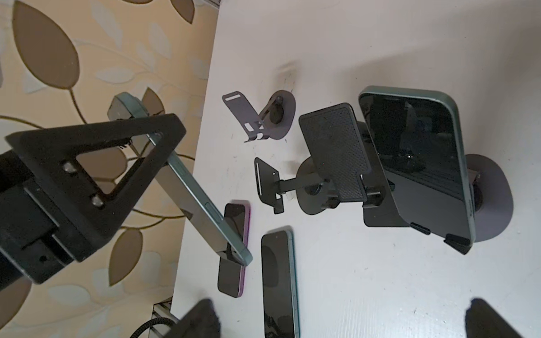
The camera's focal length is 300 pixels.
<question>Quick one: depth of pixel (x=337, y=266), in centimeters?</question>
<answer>About 40.4 cm.</answer>
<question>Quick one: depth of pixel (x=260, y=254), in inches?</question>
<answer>About 21.2 in.</answer>
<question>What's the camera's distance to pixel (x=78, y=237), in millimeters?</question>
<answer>About 190 mm.</answer>
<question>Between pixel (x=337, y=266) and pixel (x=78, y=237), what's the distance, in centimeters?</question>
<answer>About 29.8 cm.</answer>
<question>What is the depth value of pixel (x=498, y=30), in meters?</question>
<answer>About 0.266 m.</answer>
